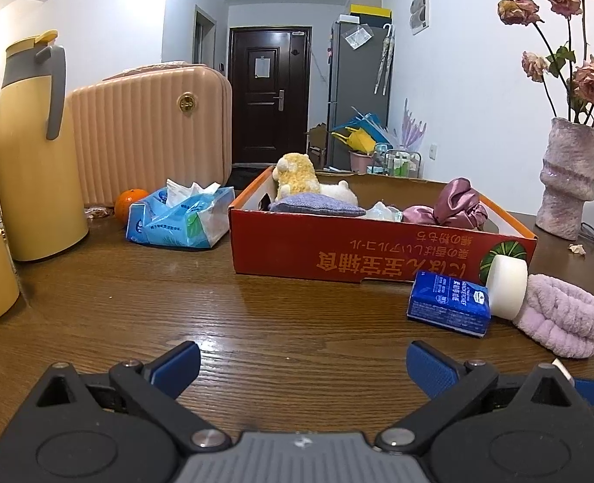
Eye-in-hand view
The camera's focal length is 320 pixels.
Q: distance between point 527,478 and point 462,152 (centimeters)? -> 161.9 centimeters
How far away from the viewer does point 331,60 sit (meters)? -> 2.669 meters
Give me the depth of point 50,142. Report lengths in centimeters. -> 30.6 centimeters
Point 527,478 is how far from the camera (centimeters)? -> 3.5 centimeters
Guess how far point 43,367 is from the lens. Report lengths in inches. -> 7.2 inches
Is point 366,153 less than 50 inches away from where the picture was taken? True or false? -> False
